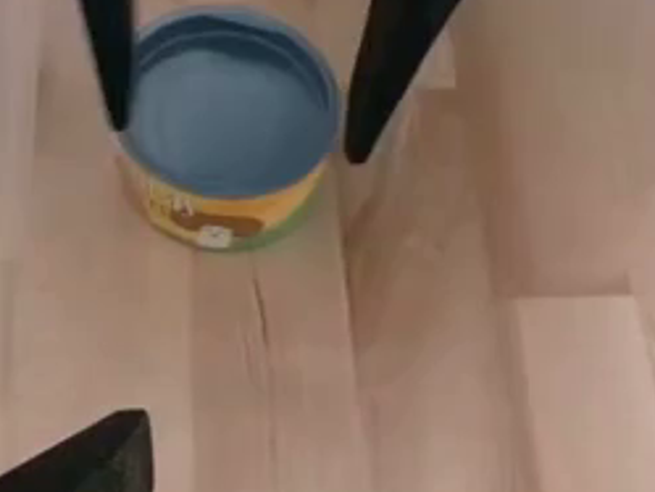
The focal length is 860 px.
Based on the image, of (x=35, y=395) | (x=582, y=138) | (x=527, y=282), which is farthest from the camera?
(x=582, y=138)

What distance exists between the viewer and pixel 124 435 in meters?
0.095

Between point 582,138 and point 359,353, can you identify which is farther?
point 582,138

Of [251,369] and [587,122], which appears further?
[587,122]

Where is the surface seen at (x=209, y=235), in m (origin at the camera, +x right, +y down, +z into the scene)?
(-0.034, -0.003, 0.246)

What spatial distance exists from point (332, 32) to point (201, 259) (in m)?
0.098

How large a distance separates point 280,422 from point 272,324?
2.9cm

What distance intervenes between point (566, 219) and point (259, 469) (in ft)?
0.424

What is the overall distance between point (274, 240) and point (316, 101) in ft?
0.145

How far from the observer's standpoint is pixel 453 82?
29.8 centimetres

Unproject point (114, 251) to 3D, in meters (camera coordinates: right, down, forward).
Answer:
(-0.062, 0.002, 0.251)

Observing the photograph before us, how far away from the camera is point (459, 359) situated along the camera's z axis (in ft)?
0.823

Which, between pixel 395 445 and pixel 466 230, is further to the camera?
pixel 466 230

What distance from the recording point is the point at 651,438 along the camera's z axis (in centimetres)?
24.9

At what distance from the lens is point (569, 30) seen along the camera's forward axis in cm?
31.7

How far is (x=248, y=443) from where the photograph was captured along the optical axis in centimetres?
23.0

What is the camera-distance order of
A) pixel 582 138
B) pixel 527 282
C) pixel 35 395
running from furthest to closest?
pixel 582 138, pixel 527 282, pixel 35 395

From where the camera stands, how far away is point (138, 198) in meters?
0.258

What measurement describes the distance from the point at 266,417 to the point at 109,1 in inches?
4.55

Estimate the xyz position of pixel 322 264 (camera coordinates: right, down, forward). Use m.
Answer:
(-0.001, 0.006, 0.259)

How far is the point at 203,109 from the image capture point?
0.240 metres

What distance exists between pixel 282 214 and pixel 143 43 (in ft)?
0.198

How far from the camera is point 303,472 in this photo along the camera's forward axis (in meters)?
0.229
